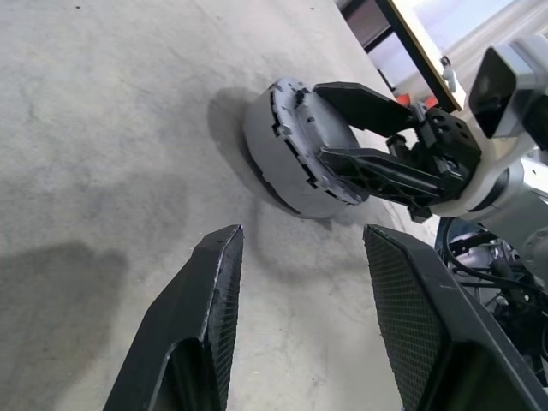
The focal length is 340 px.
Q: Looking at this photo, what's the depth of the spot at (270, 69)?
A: The depth is 9.8 inches.
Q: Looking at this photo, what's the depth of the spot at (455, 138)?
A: The depth is 8.2 inches.
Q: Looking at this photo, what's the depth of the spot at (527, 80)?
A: The depth is 6.5 inches.
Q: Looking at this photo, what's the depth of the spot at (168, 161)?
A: The depth is 5.5 inches.
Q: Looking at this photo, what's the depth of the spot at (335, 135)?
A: The depth is 8.0 inches.
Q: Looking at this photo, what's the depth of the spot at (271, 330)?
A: The depth is 5.2 inches.
